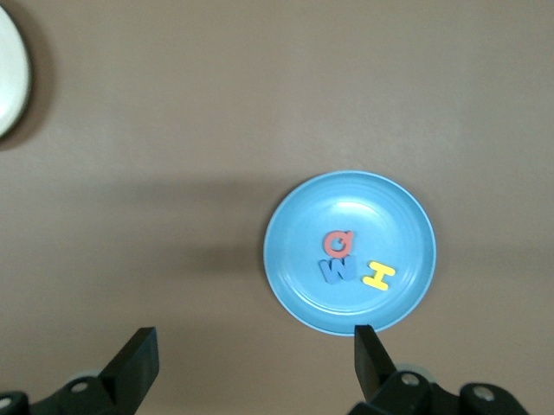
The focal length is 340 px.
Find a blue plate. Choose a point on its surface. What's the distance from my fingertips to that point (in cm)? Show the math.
Where the fingertips would meet: at (256, 330), depth ~ 16.4 cm
Blue plate: at (351, 246), depth ~ 40.2 cm
Forward = object depth - fingertip depth = 40.2 - 16.4 = 23.8 cm
Right of the fingertips ~ 9.7 cm
Down from the fingertips ~ -1.4 cm
Total distance = sqrt(forward**2 + right**2 + down**2) = sqrt(23.8**2 + 9.7**2 + (-1.4)**2) = 25.7 cm
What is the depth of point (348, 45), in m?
0.385
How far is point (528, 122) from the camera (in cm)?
38.0
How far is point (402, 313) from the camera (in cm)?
39.3
